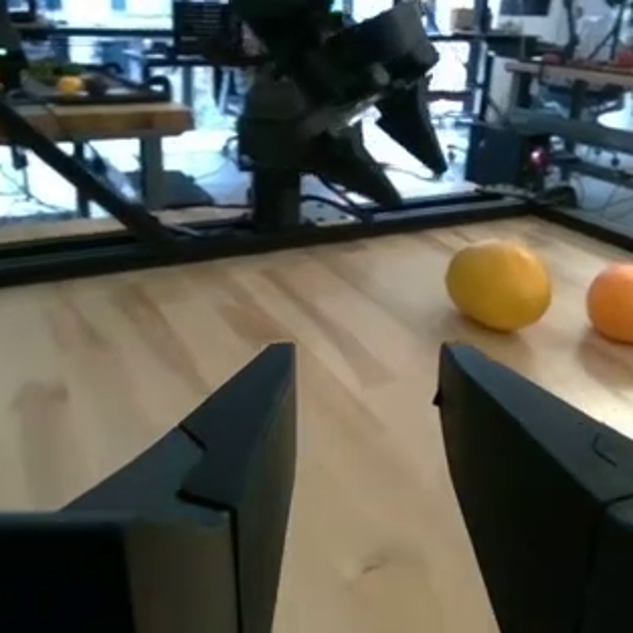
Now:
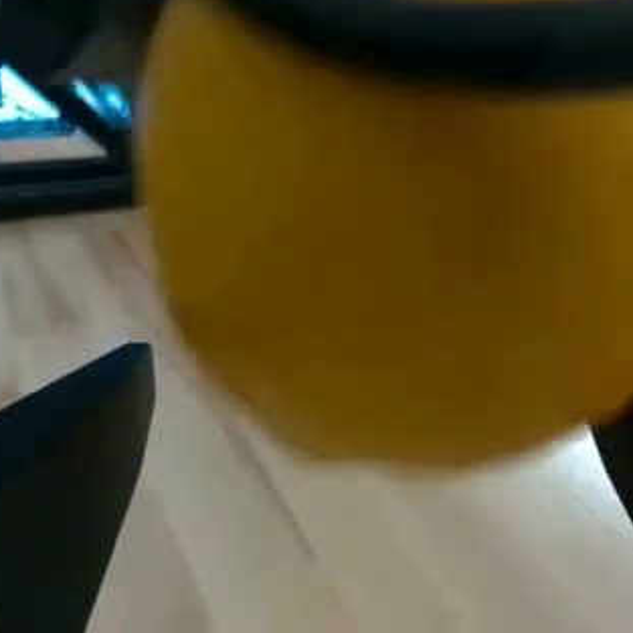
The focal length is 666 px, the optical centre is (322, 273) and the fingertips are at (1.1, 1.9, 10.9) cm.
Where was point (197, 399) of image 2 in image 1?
[192, 390]
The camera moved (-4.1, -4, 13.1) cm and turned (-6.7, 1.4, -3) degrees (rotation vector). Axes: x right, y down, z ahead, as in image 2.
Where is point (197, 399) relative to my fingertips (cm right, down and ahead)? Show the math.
Same point in image 1: (192, 390)
Lens distortion: small
Without the rotation = (192, 390) rotated by (6.7, -1.4, 3) degrees = (173, 304)
Shift in y = 304 - 399 = -95 px
Pixels from centre = 304 - 273 = 31 px
Depth = (focal length * move down - pixels from centre * move ahead) / shift = (666 * (-4) - 31 * 13.1) / (-95) = (-2664 - 406.1) / (-95) = -3070.1 / (-95) = 32.3 cm
Right of the camera = (x - centre x) * depth / focal length = (197 - 322) * 32.3 / 666 = -6.1 cm
Down from the camera = (y - centre y) * depth / focal length = (399 - 273) * 32.3 / 666 = 6.1 cm
From the fingertips = (right, down, depth) - fingertips = (-6.1, 6.1, 32.3) - (1.1, 1.9, 10.9) = (-7.2, 4.2, 21.4) cm
Would closing now pinch that exact spot? no
